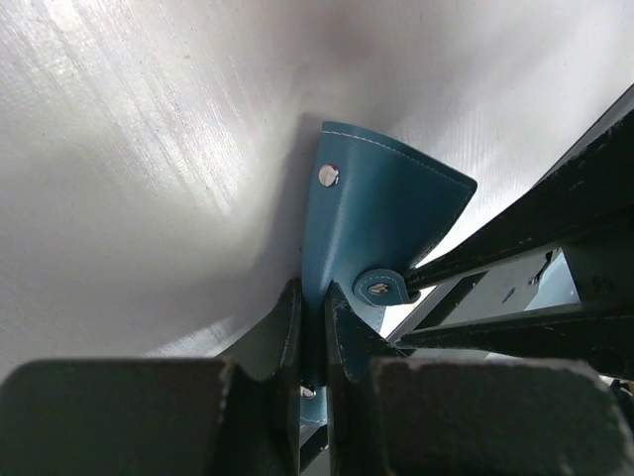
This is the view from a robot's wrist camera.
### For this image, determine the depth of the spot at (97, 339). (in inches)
About 4.0 in.

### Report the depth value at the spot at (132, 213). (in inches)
About 3.7 in.

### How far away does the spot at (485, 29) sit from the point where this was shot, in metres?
About 0.168 m.

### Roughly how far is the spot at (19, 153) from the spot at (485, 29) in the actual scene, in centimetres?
About 17.7 cm.

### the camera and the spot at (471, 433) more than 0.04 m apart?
No.

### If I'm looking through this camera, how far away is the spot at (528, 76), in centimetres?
About 21.2 cm.

